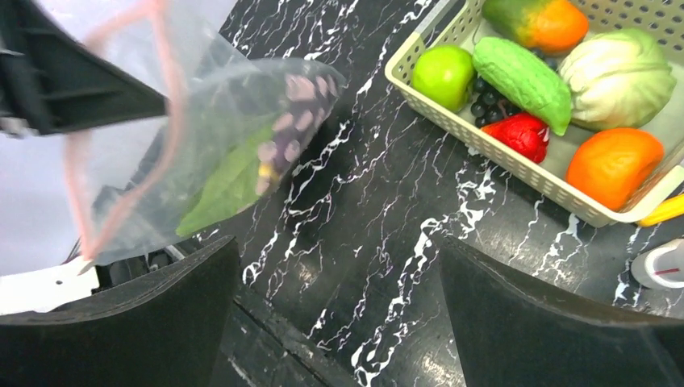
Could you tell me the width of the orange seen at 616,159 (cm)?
About 7 centimeters
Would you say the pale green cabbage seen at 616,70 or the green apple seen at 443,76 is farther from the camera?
The green apple
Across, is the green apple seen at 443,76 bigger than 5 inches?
No
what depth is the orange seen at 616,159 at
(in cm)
About 30 centimeters
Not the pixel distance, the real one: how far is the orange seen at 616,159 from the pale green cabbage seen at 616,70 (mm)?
About 80 millimeters
